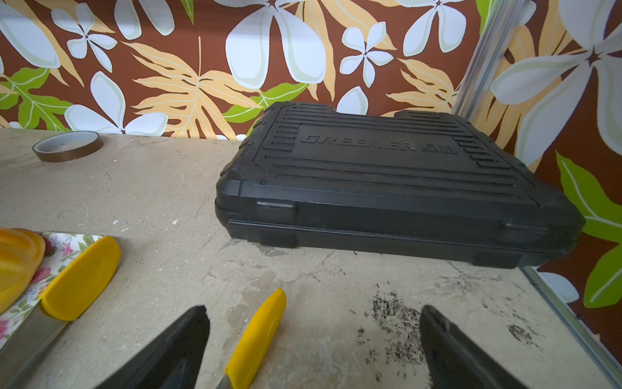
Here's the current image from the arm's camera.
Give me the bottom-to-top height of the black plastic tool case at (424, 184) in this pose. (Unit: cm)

Roughly 7.9 cm

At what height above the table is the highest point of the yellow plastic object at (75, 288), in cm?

Roughly 3.7 cm

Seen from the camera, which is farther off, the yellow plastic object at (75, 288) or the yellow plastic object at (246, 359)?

The yellow plastic object at (75, 288)

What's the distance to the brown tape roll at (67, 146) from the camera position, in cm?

Roughly 38.8 cm

